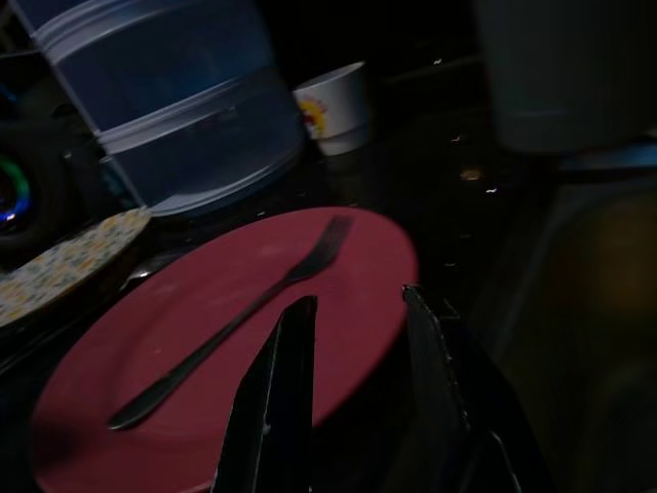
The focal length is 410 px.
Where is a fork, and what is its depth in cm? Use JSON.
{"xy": [138, 410], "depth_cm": 20.2}
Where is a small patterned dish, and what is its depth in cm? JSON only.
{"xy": [51, 274], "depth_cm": 40.5}
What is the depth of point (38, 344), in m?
0.315
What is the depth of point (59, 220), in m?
0.479
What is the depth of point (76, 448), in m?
0.182
